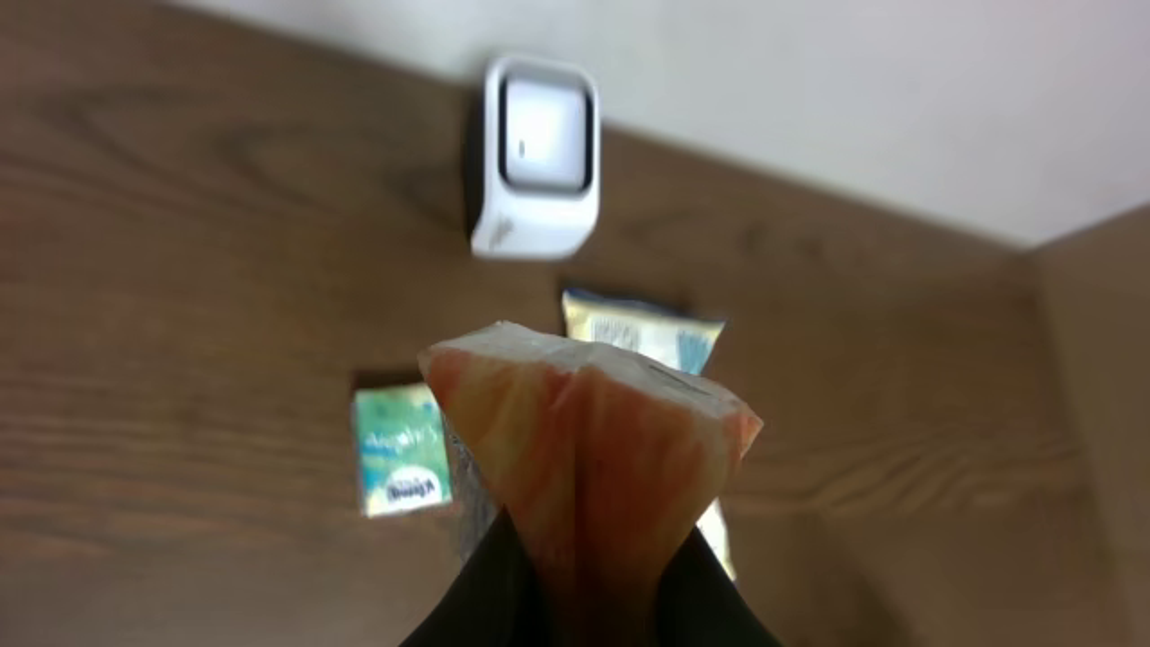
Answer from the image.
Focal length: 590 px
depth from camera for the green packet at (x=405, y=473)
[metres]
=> Its depth is about 0.349 metres.
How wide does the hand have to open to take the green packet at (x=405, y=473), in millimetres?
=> Probably around 48 millimetres.
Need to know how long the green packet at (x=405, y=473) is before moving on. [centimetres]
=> It's 7.5 centimetres long.
